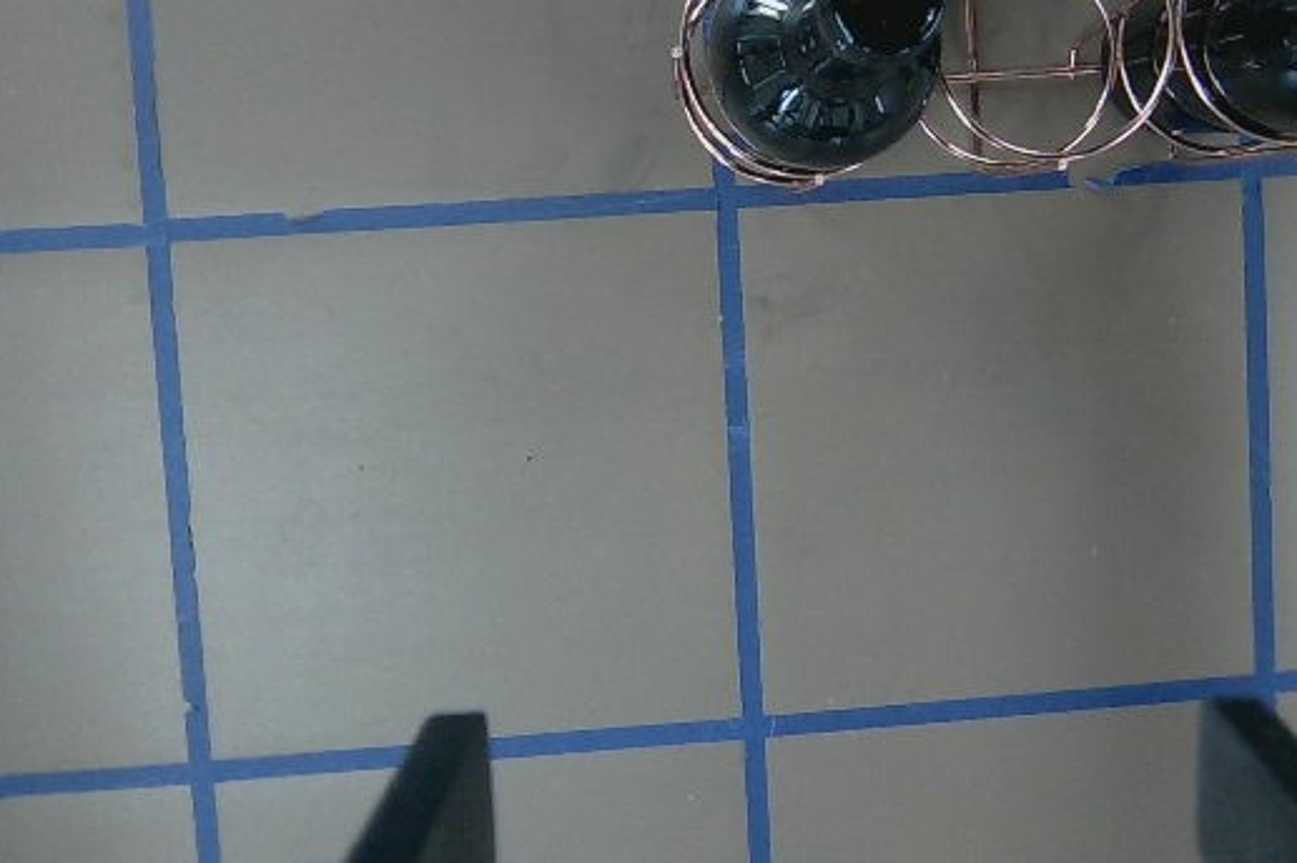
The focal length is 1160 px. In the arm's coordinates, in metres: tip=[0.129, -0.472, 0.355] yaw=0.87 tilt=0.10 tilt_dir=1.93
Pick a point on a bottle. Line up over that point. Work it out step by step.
Bottle: pixel (826, 26)
Where the gripper would land: (741, 428)
Gap right in the picture ≈ 0.011 m
Gap up in the picture ≈ 0.120 m
Picture right, in the arm's axes = (cos(yaw), sin(yaw)) = (cos(0.87), sin(0.87)) = (0.645, 0.764)
Picture up, in the arm's axes = (-sin(yaw), cos(yaw)) = (-0.764, 0.645)
Move = gap right × picture right + gap up × picture up = 0.011 × (0.645, 0.764) + 0.120 × (-0.764, 0.645) = (-0.085, 0.086) m
New position = tip + move = (0.129, -0.472) + (-0.085, 0.086) = (0.044, -0.386) m
Distance to move = √((-0.085)² + 0.086²) = 0.121 m
Lined up already (within 0.02 m)? 0.121 ≥ 0.02, so no
